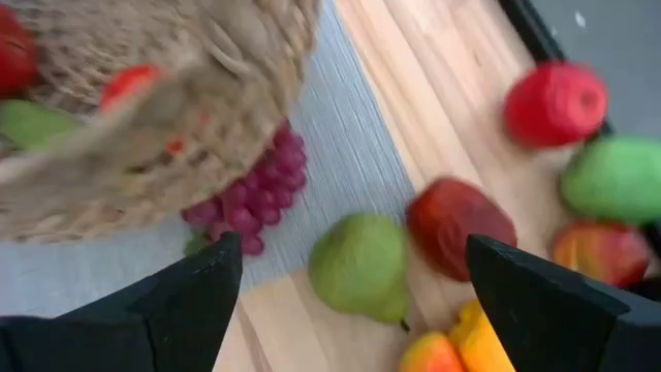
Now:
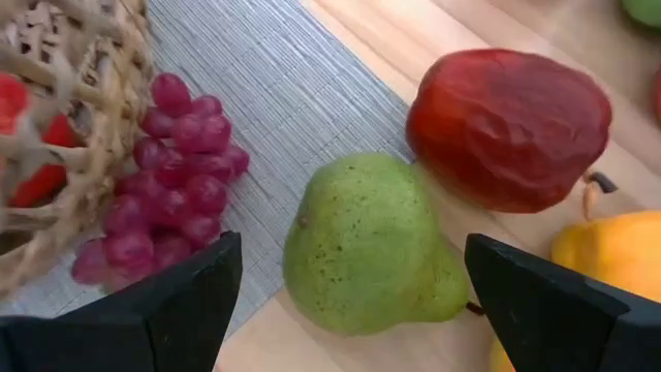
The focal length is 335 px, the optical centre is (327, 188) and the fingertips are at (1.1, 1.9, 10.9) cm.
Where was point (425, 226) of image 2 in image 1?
[398, 268]
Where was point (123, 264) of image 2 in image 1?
[233, 224]
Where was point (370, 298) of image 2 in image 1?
[357, 292]
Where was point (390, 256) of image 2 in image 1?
[376, 276]
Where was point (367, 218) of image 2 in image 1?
[371, 252]
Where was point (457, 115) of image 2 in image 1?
[438, 216]
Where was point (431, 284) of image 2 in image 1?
[388, 299]
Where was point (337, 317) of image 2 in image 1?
[335, 296]
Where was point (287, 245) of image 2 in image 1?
[316, 247]
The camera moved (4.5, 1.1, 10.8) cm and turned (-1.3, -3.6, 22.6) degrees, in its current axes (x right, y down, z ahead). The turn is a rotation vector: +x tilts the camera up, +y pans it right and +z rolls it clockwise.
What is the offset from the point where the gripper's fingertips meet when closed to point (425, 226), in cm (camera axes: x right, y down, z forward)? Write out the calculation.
Same point in image 1: (398, 268)
Lens distortion: small
Without the rotation = (398, 268) rotated by (1.3, 3.6, -22.6) degrees = (444, 224)
Shift in x = 444 − 425 = 19 px
Pixels from centre = 444 − 327 = 117 px
Depth = (focal length × move right − pixels from centre × move ahead) / shift = (335 × 4.5 − 117 × 10.8) / 19 = (1507.5 − 1263.6) / 19 = 243.9 / 19 = 12.8 cm
Right of the camera = (x − centre x) × depth / focal length = (425 − 327) × 12.8 / 335 = 3.7 cm
Down from the camera = (y − centre y) × depth / focal length = (226 − 188) × 12.8 / 335 = 1.5 cm
Offset = (right, down, depth) − fingertips = (3.7, 1.5, 12.8) − (1.1, 1.9, 10.9) = (2.6, -0.4, 1.9) cm
Would the fingertips close on that exact spot? no
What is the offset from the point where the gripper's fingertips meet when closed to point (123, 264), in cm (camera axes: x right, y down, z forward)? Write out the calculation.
Same point in image 1: (233, 224)
Lens distortion: small
Without the rotation = (233, 224) rotated by (1.3, 3.6, -22.6) degrees = (274, 245)
Shift in x = 274 − 123 = 151 px
Pixels from centre = 274 − 327 = -53 px
Depth = (focal length × move right − pixels from centre × move ahead) / shift = (335 × 4.5 − (-53) × 10.8) / 151 = (1507.5 − (-572.4)) / 151 = 2079.9 / 151 = 13.8 cm
Right of the camera = (x − centre x) × depth / focal length = (123 − 327) × 13.8 / 335 = -8.4 cm
Down from the camera = (y − centre y) × depth / focal length = (264 − 188) × 13.8 / 335 = 3.1 cm
Offset = (right, down, depth) − fingertips = (-8.4, 3.1, 13.8) − (1.1, 1.9, 10.9) = (-9.5, 1.2, 2.9) cm
Would the fingertips close on that exact spot? no
